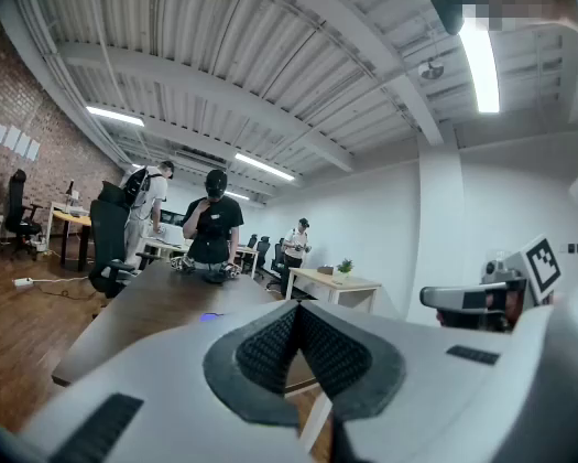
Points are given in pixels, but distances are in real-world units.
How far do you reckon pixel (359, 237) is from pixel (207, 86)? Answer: 3.15 metres
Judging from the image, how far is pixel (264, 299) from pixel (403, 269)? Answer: 1.95 metres
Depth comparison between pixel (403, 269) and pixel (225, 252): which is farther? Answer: pixel (403, 269)
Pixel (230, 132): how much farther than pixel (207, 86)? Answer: 1.35 metres
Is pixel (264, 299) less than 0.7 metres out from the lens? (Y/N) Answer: N
